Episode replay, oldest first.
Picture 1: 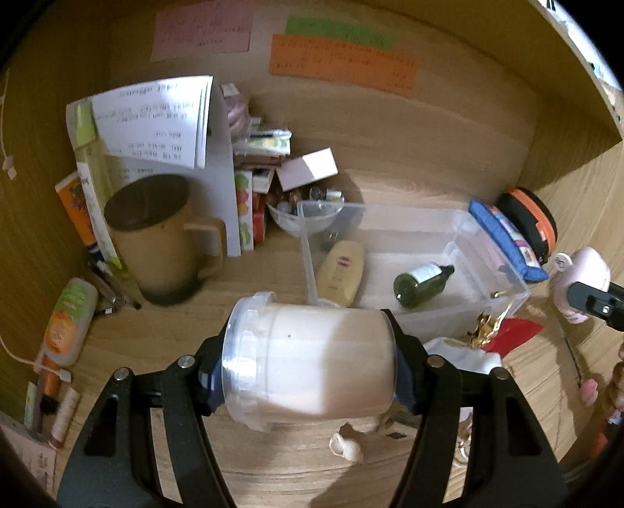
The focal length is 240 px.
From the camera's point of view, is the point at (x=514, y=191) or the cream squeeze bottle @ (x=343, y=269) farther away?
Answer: The point at (x=514, y=191), it's more distant.
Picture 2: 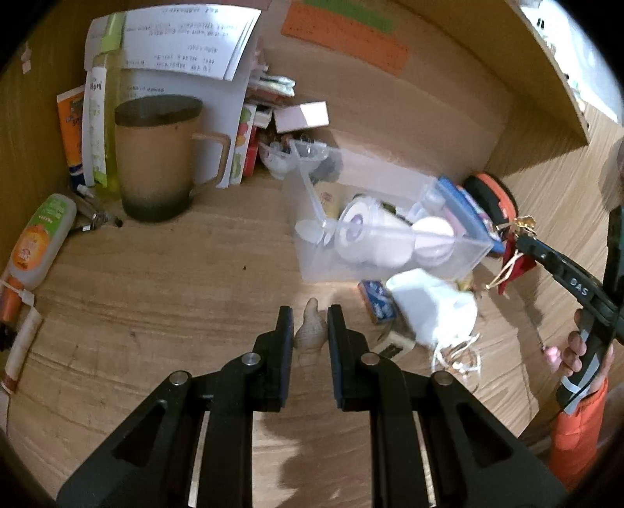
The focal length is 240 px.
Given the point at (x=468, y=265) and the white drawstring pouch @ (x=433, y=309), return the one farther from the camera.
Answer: The point at (x=468, y=265) is more distant.
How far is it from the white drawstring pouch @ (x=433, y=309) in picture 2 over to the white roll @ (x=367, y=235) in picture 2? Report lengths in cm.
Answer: Around 9.1cm.
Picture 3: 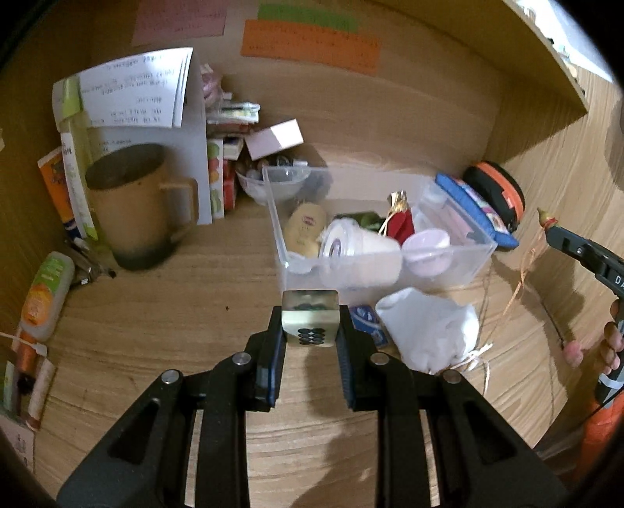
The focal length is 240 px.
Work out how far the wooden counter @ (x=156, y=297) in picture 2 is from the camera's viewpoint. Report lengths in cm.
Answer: Estimated at 16.1cm.
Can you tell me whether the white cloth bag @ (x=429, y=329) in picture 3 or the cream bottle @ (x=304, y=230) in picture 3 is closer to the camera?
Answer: The white cloth bag, it seems.
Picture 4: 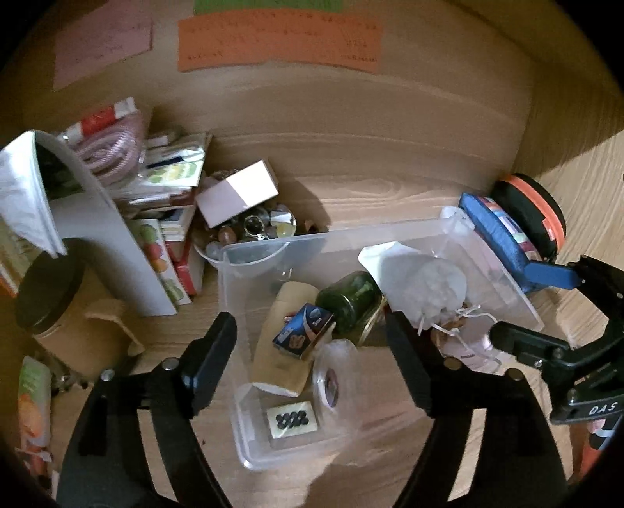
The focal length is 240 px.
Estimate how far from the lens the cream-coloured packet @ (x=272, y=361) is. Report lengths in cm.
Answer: I'd estimate 16.7cm.
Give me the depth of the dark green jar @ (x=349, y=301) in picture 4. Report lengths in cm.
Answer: About 19.6cm.
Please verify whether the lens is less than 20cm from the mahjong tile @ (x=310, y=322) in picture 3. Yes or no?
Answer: Yes
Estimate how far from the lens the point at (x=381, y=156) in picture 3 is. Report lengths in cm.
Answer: About 40.5cm from the camera.
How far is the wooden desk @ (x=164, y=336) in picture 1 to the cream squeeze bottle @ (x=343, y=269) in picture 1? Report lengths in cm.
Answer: It comes to 20.5cm.
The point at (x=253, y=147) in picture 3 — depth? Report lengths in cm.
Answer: Somewhere near 28.6cm.
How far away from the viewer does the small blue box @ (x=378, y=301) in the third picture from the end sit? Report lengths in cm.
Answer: Looks like 22.5cm.
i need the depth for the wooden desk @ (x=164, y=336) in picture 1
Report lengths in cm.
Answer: Roughly 19.9cm.
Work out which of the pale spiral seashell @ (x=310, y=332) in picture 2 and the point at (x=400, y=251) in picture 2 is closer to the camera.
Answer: Closer: the pale spiral seashell @ (x=310, y=332) in picture 2
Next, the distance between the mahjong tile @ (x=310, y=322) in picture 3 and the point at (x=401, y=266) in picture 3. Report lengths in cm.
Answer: Approximately 13.5cm.
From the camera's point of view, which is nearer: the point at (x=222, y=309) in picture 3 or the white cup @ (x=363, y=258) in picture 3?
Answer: The white cup @ (x=363, y=258) in picture 3 is closer.
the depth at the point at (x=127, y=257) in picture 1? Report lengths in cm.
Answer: The depth is 17.2cm.
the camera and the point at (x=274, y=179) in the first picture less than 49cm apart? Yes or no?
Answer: Yes
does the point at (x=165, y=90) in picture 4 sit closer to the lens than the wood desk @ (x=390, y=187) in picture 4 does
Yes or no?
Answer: Yes
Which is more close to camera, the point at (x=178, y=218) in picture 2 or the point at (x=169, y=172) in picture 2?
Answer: The closer one is the point at (x=169, y=172) in picture 2.
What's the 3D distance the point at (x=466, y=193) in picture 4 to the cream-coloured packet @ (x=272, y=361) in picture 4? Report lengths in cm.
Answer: ~37.9cm
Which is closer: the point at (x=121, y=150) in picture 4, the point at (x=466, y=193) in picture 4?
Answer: Pretty sure it's the point at (x=121, y=150) in picture 4.
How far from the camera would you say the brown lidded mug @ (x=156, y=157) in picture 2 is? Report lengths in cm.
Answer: Approximately 16.1cm.
